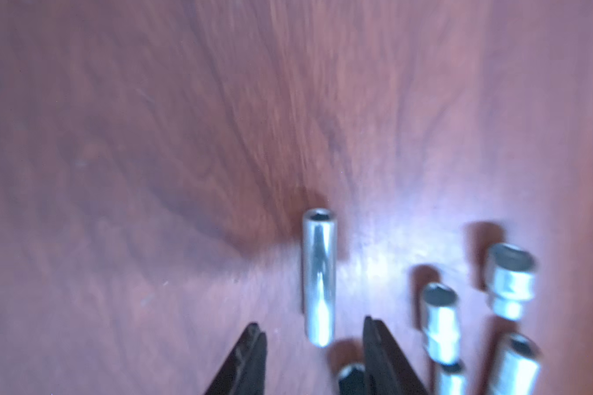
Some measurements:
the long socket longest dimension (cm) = 5
